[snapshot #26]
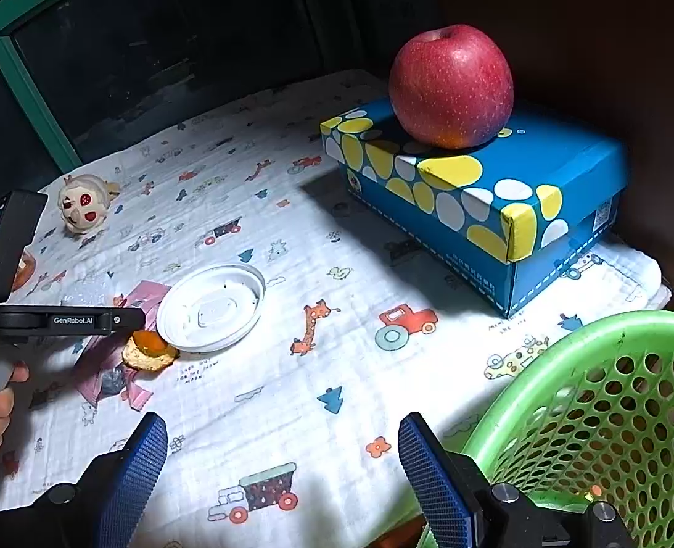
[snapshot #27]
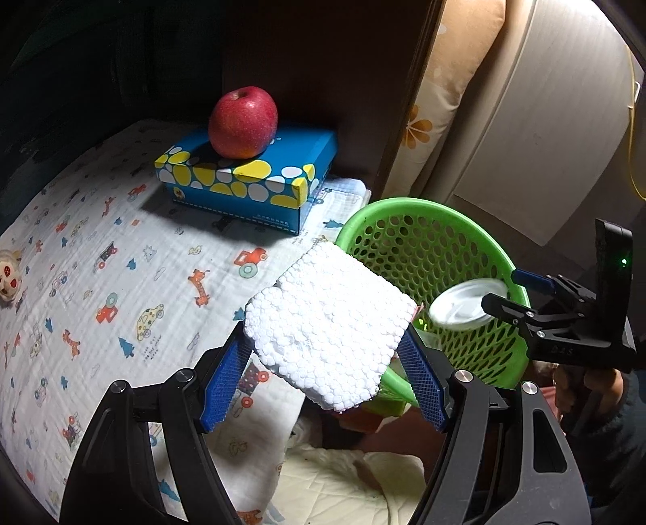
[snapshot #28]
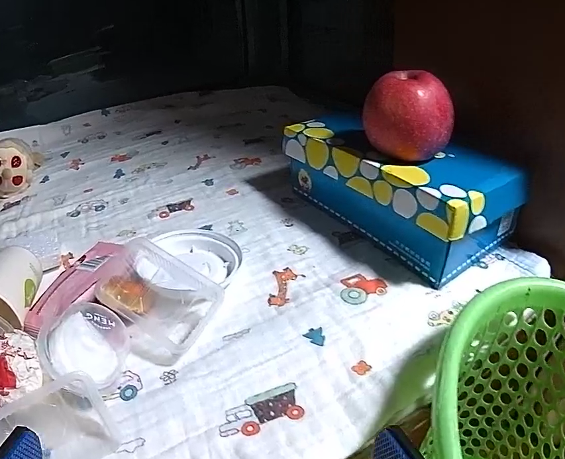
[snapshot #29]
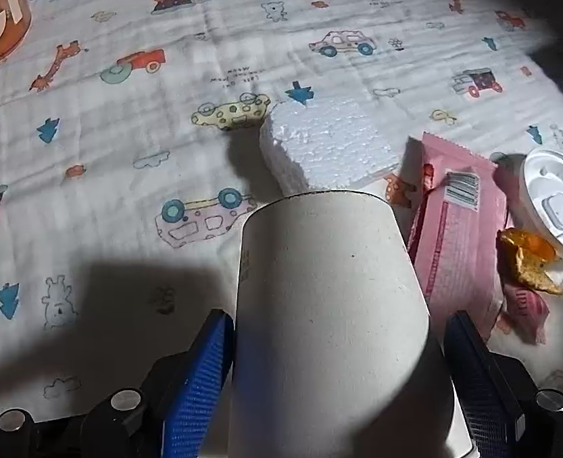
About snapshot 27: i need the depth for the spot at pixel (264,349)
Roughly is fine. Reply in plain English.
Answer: I'd say 4 inches.
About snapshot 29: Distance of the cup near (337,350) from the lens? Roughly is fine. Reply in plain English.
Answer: Depth: 4 inches.
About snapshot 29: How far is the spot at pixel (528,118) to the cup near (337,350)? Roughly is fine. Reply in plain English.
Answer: ~12 inches
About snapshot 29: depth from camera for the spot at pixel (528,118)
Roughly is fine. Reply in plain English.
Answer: Depth: 11 inches.
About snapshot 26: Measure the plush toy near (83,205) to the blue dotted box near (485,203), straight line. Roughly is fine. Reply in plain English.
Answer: ~21 inches
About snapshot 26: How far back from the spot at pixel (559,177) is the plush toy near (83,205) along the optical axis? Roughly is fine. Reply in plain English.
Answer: Just about 11 inches.
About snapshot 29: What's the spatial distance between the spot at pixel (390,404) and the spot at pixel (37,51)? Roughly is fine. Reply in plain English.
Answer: They're about 13 inches apart.
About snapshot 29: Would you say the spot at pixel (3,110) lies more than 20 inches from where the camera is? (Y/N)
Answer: N.
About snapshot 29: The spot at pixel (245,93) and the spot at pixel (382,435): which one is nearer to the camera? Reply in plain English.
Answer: The spot at pixel (382,435) is nearer.
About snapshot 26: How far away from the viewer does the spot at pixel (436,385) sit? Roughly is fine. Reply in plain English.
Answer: The camera is 8 inches from the spot at pixel (436,385).
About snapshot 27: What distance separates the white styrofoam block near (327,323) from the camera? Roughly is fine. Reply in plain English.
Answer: Estimated at 4 inches.
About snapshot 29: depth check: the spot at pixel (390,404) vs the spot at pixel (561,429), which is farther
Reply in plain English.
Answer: I'd go with the spot at pixel (390,404).
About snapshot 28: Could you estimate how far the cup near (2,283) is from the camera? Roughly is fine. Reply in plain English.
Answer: Looks like 10 inches.
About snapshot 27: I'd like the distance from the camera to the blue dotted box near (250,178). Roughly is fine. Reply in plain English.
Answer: I'd estimate 10 inches.
